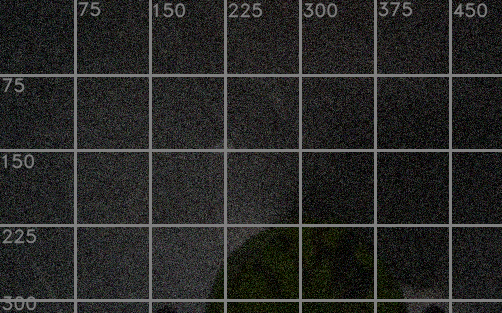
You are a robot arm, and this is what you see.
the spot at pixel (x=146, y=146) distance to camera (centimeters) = 17.1
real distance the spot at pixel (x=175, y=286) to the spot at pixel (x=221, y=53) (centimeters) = 12.8
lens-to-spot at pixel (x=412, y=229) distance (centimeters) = 11.8
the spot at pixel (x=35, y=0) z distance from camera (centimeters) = 19.5
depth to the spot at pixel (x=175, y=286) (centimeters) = 17.0
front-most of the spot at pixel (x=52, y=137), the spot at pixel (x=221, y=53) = spot at pixel (x=221, y=53)
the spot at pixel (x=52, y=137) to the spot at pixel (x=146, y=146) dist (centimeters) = 7.2
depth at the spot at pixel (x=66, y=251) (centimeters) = 20.1
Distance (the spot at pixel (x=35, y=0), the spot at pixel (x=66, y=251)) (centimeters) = 15.0
